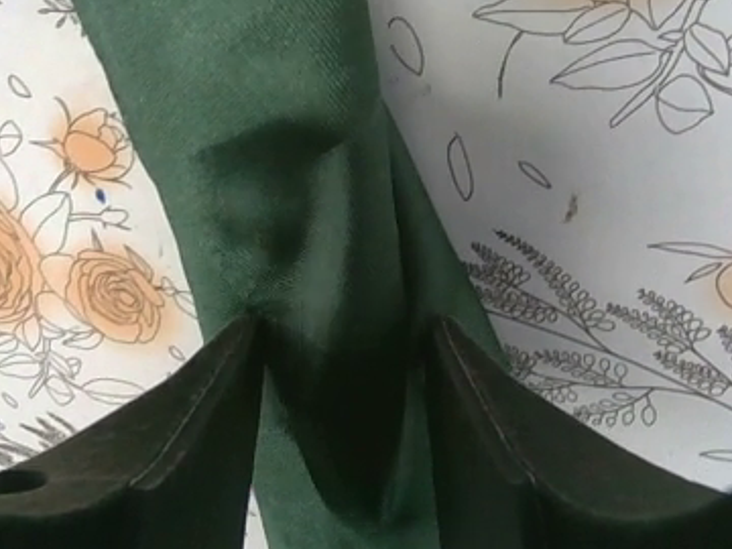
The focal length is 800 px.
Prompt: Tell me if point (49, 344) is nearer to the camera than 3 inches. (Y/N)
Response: N

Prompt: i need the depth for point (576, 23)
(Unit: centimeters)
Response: 13.0 centimeters

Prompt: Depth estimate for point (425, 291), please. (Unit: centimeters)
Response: 14.6 centimeters

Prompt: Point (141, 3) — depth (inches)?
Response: 4.9 inches

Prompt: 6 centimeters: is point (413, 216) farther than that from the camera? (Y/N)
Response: Y

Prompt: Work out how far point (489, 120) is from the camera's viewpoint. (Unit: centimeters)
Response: 14.3 centimeters

